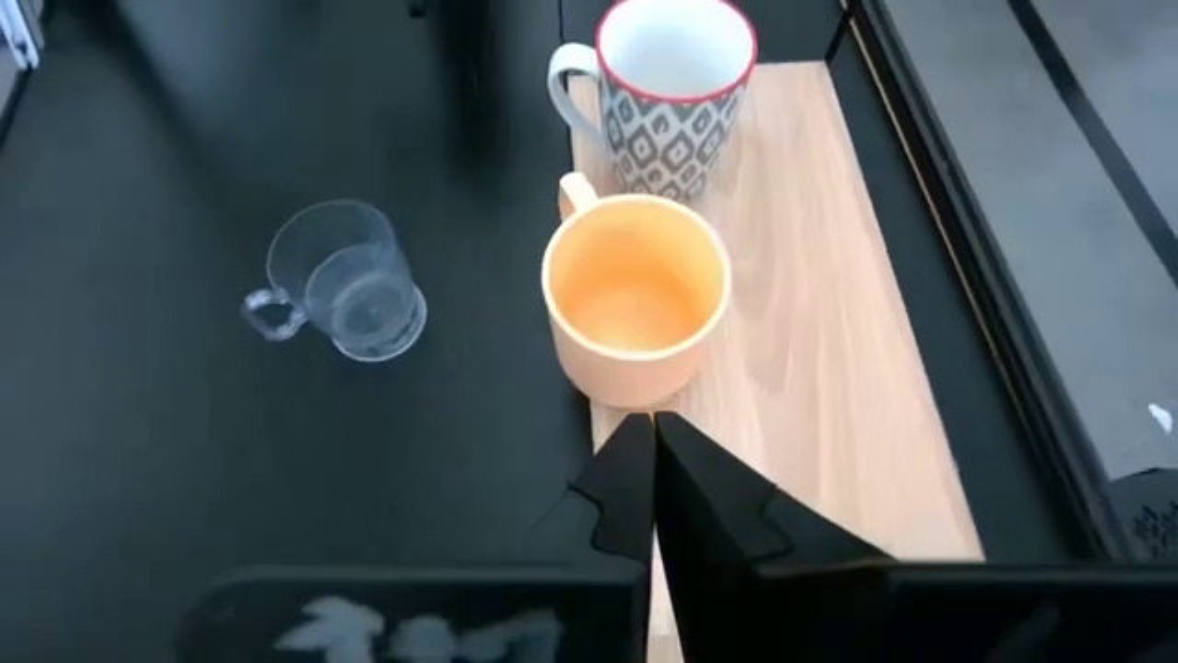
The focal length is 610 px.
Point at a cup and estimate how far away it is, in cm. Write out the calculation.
Pixel: (669, 63)
Endpoints: (555, 52), (735, 116)
Span in the image = sqrt((735 - 555)^2 + (116 - 52)^2) = 191 px
Actual span ≈ 10.1 cm
Depth = focal length * actual span / span in the image = 610 * 10.1 / 191 = 32.3 cm
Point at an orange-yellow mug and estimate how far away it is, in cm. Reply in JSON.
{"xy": [635, 269], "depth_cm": 32.8}
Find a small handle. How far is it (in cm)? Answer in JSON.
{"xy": [264, 297], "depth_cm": 32.8}
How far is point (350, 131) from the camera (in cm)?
45.4
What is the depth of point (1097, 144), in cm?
152.1
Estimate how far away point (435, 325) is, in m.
0.39
